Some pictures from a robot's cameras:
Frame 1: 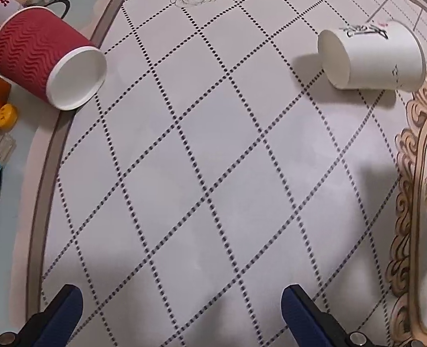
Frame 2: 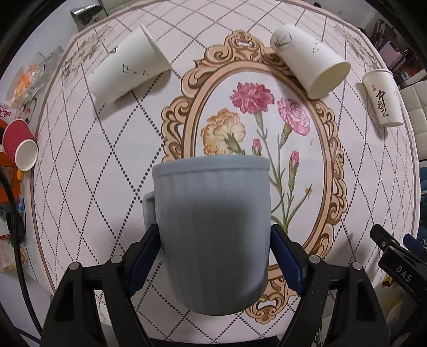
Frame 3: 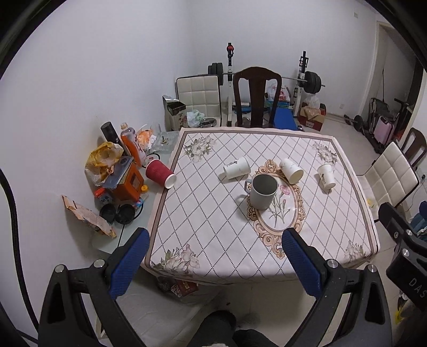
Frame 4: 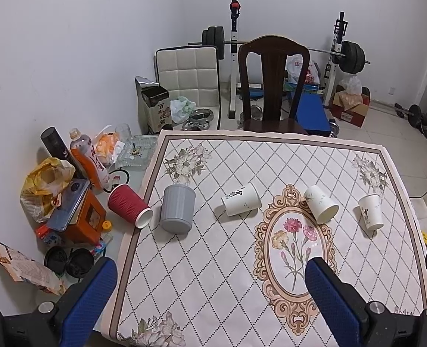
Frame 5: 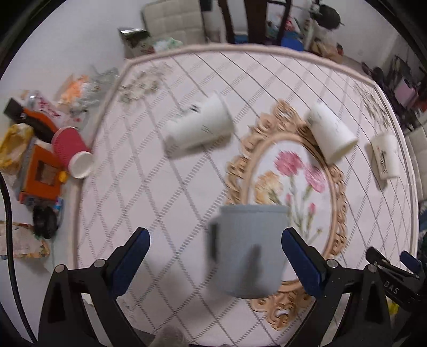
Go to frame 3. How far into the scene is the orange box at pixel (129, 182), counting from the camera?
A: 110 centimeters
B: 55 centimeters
B
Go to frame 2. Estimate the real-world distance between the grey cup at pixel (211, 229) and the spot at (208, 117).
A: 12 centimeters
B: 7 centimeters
A
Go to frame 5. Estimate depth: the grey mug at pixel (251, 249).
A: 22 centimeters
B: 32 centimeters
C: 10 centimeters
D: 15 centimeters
D
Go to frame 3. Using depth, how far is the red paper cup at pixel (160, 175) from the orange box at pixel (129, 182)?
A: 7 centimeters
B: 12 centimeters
B
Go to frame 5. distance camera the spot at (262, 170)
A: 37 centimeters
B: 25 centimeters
B
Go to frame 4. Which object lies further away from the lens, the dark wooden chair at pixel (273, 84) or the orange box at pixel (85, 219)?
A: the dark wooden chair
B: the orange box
A
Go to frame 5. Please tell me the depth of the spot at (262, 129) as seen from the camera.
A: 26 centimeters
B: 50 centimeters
A
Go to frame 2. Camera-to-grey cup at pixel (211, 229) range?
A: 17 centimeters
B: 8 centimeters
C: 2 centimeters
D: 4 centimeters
B
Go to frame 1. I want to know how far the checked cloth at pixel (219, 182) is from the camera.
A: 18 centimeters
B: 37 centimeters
A
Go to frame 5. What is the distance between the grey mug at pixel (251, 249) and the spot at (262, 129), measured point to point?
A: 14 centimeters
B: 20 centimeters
B
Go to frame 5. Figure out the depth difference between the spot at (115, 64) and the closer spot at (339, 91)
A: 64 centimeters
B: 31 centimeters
B
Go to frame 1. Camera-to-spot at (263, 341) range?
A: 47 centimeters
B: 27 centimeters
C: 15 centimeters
C
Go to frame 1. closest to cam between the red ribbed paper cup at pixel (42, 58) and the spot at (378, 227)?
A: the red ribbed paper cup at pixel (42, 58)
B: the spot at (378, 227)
A
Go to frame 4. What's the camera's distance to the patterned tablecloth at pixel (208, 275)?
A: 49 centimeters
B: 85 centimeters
A
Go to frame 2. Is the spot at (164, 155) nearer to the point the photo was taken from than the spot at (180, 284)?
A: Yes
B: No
B
